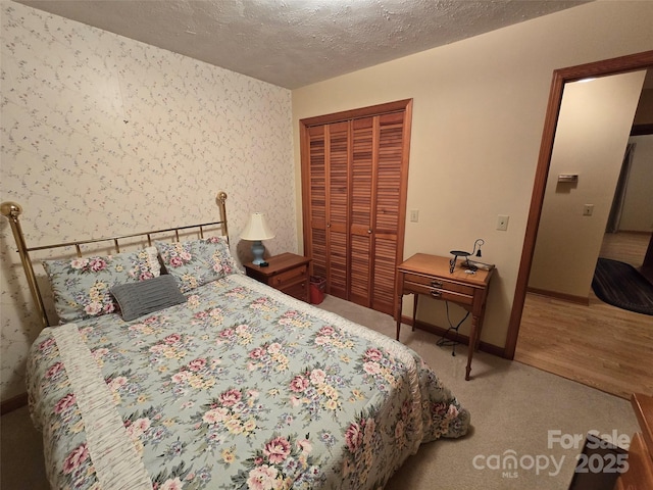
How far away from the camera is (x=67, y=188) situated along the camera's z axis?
1754mm

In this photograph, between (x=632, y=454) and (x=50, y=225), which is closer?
(x=632, y=454)

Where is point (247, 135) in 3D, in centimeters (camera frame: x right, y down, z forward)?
(-80, -111, 268)

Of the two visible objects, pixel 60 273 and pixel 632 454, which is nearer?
pixel 632 454

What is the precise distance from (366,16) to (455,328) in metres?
2.43

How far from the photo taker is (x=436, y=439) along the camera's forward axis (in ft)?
4.82

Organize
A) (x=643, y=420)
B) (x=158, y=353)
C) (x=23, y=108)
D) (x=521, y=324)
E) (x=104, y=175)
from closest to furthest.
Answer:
(x=643, y=420) < (x=158, y=353) < (x=23, y=108) < (x=104, y=175) < (x=521, y=324)

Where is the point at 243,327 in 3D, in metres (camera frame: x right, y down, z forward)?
(-0.48, 0.48, 1.54)

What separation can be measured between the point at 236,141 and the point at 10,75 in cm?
142

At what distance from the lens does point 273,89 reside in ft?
9.32

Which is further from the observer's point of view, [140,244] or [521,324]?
[521,324]

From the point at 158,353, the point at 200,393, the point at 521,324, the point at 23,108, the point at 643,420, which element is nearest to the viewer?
the point at 643,420

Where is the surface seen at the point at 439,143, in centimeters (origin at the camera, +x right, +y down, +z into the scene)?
(92, -83, 216)

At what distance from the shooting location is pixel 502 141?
1.90 meters

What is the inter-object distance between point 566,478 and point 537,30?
2.52 m

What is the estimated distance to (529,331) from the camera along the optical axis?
2.49m

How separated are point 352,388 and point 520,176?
183 centimetres

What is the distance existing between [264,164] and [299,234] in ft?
3.12

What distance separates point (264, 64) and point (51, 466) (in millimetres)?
2735

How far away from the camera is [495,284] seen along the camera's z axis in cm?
208

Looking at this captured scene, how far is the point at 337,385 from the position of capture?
1097 millimetres

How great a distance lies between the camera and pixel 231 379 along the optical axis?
3.75 feet

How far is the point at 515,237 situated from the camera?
1946mm
